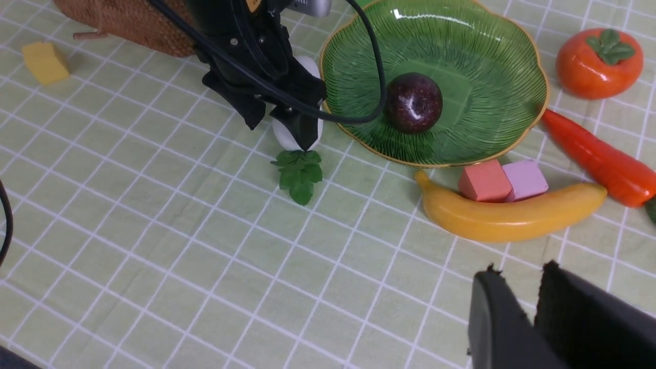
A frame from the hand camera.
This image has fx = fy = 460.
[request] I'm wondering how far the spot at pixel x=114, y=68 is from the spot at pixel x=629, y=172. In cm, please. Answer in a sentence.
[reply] Going straight from the spot at pixel x=629, y=172 to the spot at pixel x=114, y=68 covers 59.8 centimeters.
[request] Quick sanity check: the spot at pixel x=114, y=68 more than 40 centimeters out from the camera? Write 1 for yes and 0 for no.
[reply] 1
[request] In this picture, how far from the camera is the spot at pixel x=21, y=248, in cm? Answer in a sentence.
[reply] The spot at pixel x=21, y=248 appears at a camera distance of 47.5 centimeters.
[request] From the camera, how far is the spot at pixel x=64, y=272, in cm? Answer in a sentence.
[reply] In camera coordinates, the spot at pixel x=64, y=272 has a depth of 46.1 centimeters.
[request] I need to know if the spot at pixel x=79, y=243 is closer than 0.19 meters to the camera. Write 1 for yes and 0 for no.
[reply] 0
